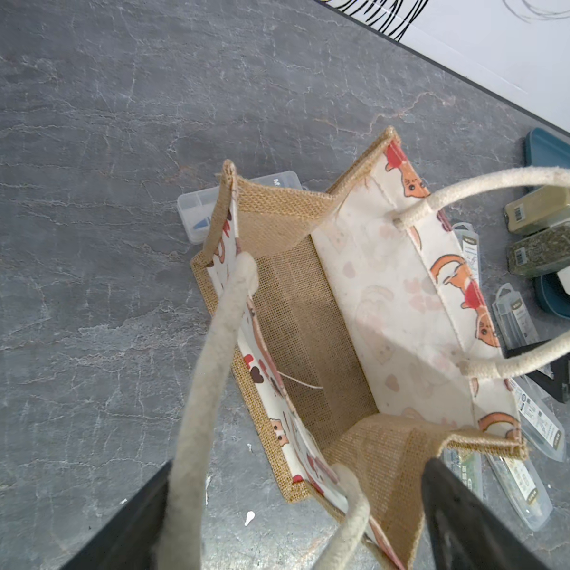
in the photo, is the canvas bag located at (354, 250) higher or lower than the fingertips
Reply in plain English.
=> The canvas bag located at (354, 250) is higher in the photo.
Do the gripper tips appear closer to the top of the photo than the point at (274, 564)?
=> Yes.
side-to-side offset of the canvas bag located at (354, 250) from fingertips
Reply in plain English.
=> 4.4cm to the right, approximately.
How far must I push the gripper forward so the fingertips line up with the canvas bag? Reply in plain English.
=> About 21.2cm along the axis.
